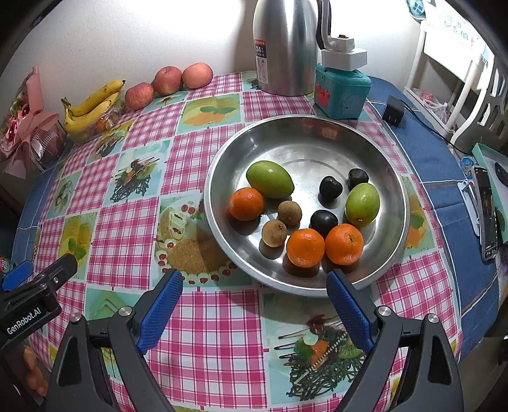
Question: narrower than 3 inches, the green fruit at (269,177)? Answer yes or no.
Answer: Yes

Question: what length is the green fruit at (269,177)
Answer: 2.1 inches

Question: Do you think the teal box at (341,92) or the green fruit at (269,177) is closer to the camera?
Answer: The green fruit

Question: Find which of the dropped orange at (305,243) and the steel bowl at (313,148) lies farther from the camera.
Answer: The steel bowl

